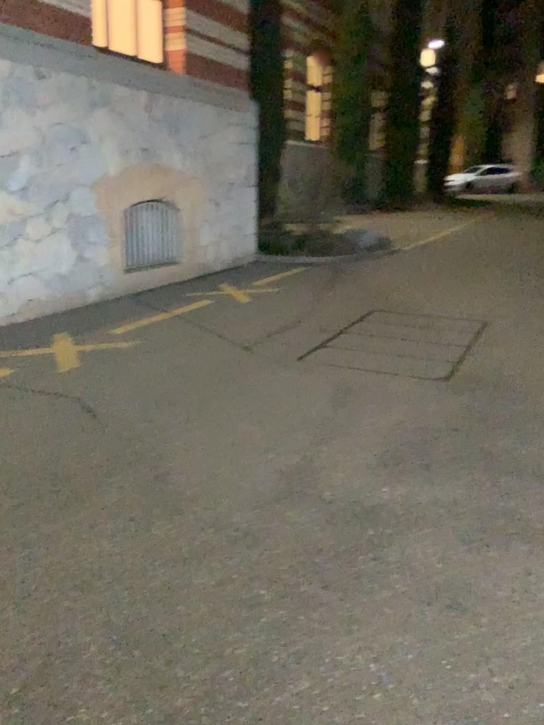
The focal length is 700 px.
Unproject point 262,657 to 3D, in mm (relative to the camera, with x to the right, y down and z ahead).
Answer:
(-28, 922, 2222)

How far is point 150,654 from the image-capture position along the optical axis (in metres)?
2.23

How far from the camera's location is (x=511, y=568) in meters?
2.73

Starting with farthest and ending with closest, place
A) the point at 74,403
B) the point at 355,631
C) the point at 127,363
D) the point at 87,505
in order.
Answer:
the point at 127,363 > the point at 74,403 > the point at 87,505 > the point at 355,631

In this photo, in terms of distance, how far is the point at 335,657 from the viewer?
2228mm

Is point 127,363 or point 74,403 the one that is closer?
point 74,403

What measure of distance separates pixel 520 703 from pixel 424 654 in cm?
31

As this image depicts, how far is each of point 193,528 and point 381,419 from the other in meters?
1.59

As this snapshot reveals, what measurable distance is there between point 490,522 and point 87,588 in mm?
1695

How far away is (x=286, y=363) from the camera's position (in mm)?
4968

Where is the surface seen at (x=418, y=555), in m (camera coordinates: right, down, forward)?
(0.58, 0.76, 2.81)

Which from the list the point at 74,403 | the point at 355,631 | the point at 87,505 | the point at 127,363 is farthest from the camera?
the point at 127,363

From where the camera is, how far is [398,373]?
4.85 m

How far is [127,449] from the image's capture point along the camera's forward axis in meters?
3.70

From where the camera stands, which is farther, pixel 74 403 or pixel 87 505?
pixel 74 403

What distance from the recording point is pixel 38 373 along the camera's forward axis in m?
4.79

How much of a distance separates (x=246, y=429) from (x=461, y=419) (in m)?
1.28

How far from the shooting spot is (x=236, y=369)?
483 centimetres

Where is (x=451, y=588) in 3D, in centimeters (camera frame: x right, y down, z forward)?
(66, 83, 260)

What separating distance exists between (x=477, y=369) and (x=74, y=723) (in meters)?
3.66

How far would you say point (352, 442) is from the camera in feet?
12.7

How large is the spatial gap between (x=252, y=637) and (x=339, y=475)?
1.28 metres
